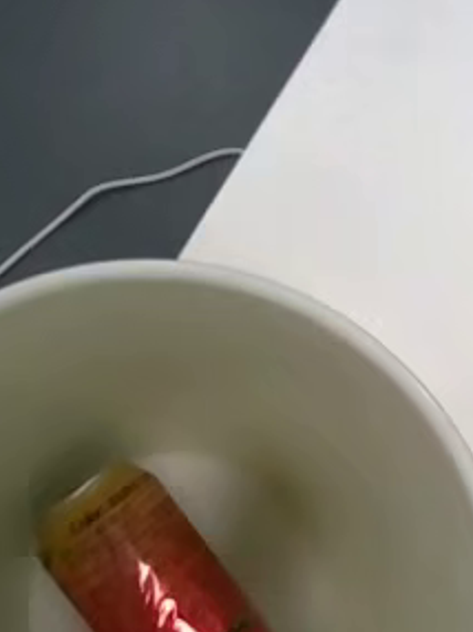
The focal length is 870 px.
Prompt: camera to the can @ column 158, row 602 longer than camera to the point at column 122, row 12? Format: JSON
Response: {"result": false}

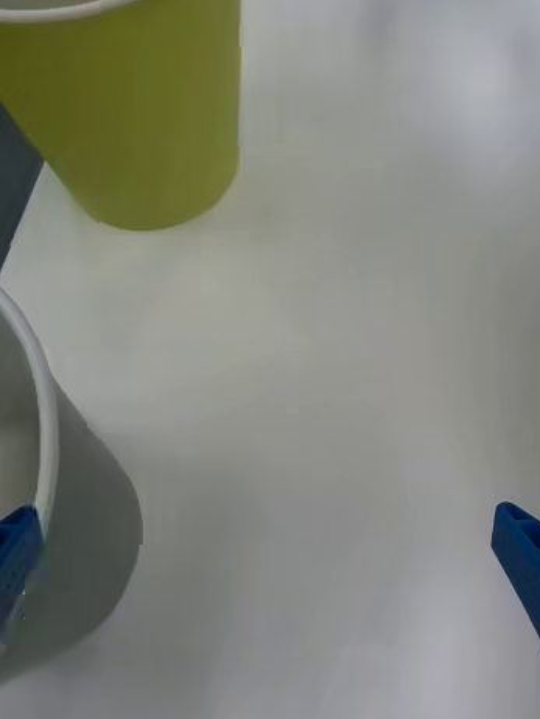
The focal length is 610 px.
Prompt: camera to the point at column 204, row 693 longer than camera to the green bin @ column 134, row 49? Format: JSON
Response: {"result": true}

